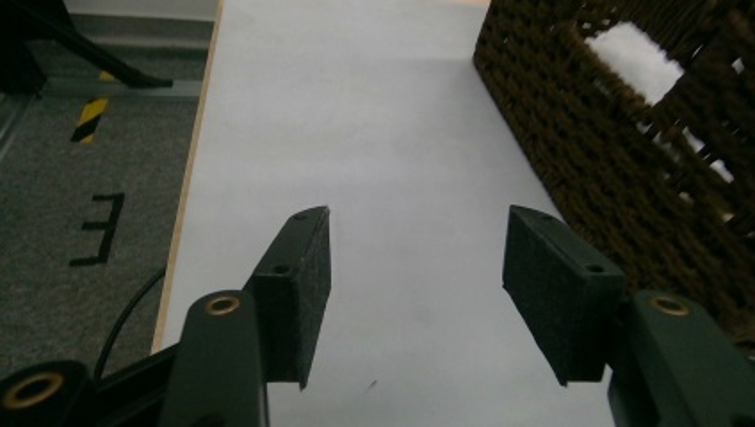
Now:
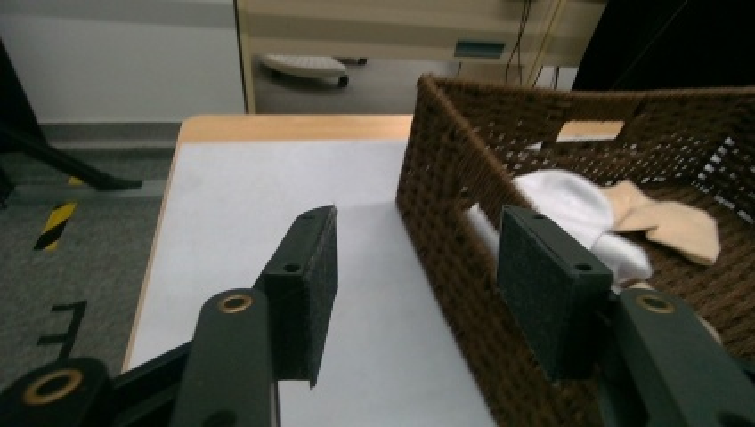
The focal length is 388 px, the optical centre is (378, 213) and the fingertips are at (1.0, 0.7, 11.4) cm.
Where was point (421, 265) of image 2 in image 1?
[504, 121]
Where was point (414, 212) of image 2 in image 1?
[500, 61]
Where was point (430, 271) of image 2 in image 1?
[517, 123]
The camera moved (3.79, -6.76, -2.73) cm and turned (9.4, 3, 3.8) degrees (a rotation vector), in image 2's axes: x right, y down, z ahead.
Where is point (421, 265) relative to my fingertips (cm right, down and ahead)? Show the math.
In image 1: (504, 121)
Lens distortion: small
Without the rotation = (504, 121) rotated by (-9.4, -3, -3.8) degrees = (475, 180)
Disparity in y = 180 - 265 = -85 px
Pixels from centre = 180 - 213 = -33 px
Depth = (focal length * move down - pixels from centre * move ahead) / disparity = (388 * (-6.76) - (-33) * (-2.73)) / (-85) = (-2622.88 - 90.09) / (-85) = -2712.97 / (-85) = 31.9 cm
Right of the camera = (x - centre x) * depth / focal length = (421 - 378) * 31.9 / 388 = 3.5 cm
Down from the camera = (y - centre y) * depth / focal length = (265 - 213) * 31.9 / 388 = 4.3 cm
Offset = (right, down, depth) - fingertips = (3.5, 4.3, 31.9) - (1.0, 0.7, 11.4) = (2.5, 3.6, 20.5) cm
Would the fingertips close on that exact spot? no
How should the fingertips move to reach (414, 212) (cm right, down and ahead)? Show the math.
In image 1: (500, 61)
Lens distortion: small
Without the rotation = (500, 61) rotated by (-9.4, -3, -3.8) degrees = (465, 126)
Disparity in y = 126 - 212 = -86 px
Pixels from centre = 126 - 213 = -87 px
Depth = (focal length * move down - pixels from centre * move ahead) / disparity = (388 * (-6.76) - (-87) * (-2.73)) / (-86) = (-2622.88 - 237.51) / (-86) = -2860.39 / (-86) = 33.3 cm
Right of the camera = (x - centre x) * depth / focal length = (414 - 378) * 33.3 / 388 = 3.1 cm
Down from the camera = (y - centre y) * depth / focal length = (212 - 213) * 33.3 / 388 = -0.1 cm
Offset = (right, down, depth) - fingertips = (3.1, -0.1, 33.3) - (1.0, 0.7, 11.4) = (2.1, -0.8, 21.9) cm
Would the fingertips close on that exact spot? no
